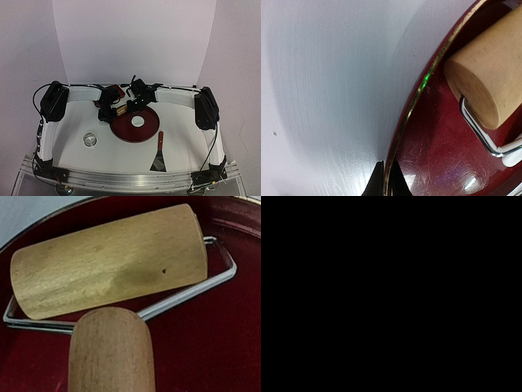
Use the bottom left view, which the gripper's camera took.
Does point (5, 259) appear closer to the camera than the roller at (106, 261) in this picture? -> Nope
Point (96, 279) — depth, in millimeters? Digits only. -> 141
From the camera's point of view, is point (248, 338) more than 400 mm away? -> Nope
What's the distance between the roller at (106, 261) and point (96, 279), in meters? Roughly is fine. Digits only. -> 0.01
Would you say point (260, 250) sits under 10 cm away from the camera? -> Nope
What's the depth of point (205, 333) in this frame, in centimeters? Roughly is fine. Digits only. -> 16
